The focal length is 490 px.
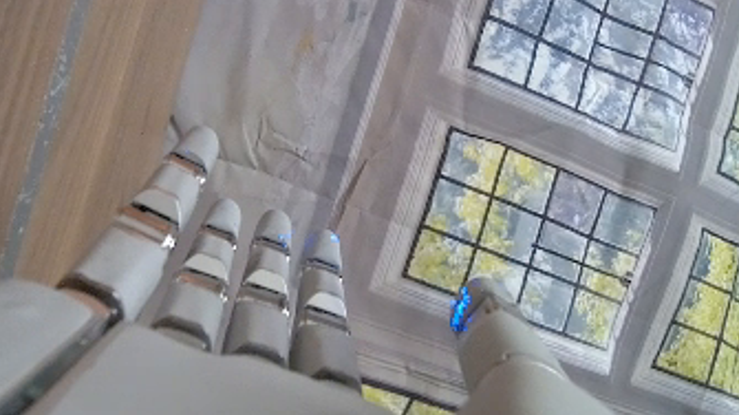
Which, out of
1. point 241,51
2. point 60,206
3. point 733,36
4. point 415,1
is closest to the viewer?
point 60,206

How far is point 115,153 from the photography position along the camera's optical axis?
1.155ft

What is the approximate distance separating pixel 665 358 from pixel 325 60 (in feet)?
1.696

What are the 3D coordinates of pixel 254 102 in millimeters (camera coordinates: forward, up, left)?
(520, 102, 126)

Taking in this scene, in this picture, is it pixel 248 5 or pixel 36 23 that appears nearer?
pixel 36 23

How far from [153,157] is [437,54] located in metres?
0.321

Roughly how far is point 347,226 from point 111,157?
258 millimetres

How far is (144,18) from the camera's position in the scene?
344 mm

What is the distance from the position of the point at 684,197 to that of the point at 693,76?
13.2 centimetres

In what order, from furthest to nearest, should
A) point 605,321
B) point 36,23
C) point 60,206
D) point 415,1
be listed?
1. point 605,321
2. point 415,1
3. point 60,206
4. point 36,23

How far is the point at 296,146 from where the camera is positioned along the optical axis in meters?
0.527

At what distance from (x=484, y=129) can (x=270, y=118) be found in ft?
0.777

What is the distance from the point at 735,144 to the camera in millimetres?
664

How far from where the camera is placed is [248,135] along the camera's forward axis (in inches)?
20.34

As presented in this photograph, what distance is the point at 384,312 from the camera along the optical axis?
0.545m

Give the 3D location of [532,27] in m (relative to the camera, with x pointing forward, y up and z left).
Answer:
(0.590, 0.182, -0.175)

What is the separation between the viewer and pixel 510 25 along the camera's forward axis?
58.4cm

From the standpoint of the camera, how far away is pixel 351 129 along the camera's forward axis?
53.9cm

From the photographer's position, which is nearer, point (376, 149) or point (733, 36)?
point (376, 149)

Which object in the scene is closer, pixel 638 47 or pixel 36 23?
pixel 36 23

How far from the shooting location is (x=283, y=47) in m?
0.529

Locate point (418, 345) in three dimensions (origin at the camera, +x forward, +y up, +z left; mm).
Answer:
(555, -145, -51)

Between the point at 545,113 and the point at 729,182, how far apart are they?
25.3 centimetres
